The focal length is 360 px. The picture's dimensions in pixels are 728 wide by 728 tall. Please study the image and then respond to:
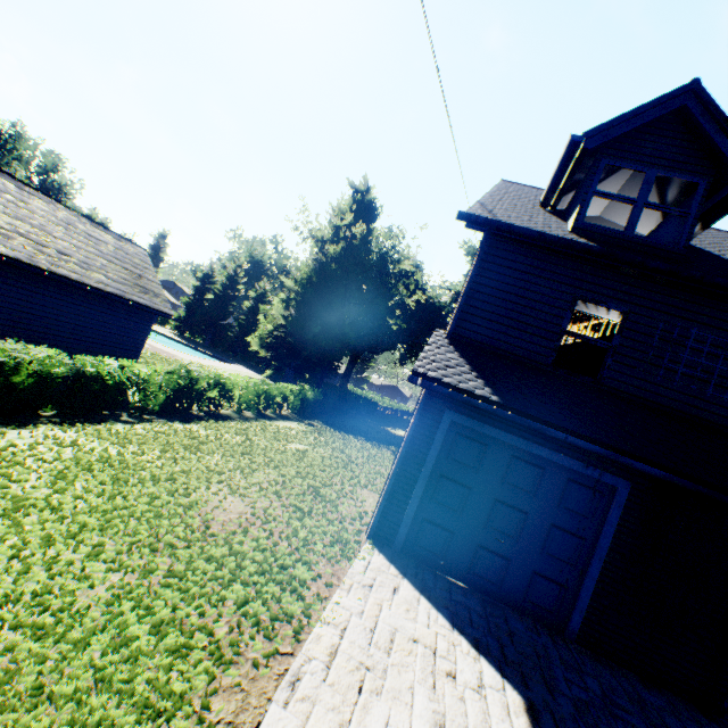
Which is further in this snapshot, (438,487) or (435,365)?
(438,487)

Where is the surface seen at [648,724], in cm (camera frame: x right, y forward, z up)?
(392, 500, -495)

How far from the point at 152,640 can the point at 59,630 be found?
0.89 metres

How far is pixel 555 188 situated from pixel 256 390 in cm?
1642

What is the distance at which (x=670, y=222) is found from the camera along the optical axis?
817 cm

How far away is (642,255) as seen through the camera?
273 inches

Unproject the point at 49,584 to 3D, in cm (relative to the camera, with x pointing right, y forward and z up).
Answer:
(-338, 391, -237)

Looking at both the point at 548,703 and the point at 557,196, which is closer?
the point at 548,703

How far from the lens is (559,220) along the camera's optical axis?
8.53 m

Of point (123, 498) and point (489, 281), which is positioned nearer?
point (123, 498)

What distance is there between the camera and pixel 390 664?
418cm

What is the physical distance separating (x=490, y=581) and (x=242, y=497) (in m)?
5.10

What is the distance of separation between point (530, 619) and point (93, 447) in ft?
30.8

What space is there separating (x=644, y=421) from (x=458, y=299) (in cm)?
389

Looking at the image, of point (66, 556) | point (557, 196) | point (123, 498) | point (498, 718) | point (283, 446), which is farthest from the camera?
point (283, 446)

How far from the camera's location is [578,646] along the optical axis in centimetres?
637

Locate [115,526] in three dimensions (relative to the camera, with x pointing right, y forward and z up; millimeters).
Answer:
(-3641, 5332, -2374)

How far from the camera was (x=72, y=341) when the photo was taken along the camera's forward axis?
12.5 metres

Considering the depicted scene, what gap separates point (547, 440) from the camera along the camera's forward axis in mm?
6953

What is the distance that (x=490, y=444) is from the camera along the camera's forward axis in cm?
721

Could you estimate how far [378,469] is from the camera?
1333cm

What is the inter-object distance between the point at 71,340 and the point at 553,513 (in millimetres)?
15153

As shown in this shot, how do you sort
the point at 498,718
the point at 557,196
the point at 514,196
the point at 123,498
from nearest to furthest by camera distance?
1. the point at 498,718
2. the point at 123,498
3. the point at 557,196
4. the point at 514,196
